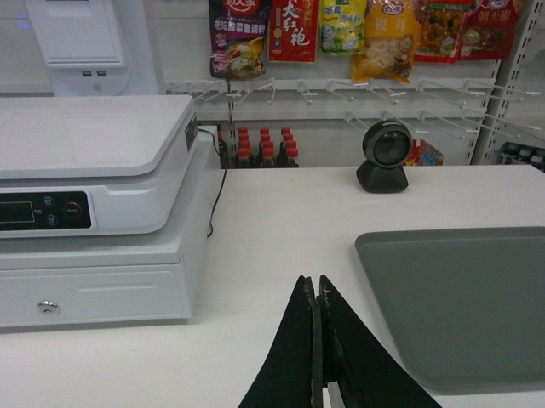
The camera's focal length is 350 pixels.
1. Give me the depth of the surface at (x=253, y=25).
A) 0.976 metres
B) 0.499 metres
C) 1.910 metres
A
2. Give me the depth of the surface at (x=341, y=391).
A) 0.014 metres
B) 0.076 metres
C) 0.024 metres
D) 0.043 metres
B
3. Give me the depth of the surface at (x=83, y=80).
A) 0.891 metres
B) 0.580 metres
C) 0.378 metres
B
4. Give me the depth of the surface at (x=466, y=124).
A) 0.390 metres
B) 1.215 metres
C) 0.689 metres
B
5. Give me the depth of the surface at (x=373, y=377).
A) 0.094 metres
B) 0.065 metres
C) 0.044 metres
B
